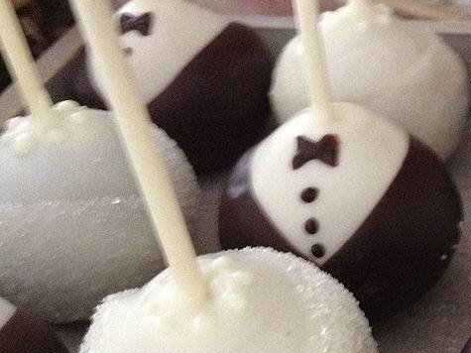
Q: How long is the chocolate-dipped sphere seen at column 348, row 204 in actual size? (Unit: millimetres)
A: 37
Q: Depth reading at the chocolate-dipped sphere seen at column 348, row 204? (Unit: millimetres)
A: 228
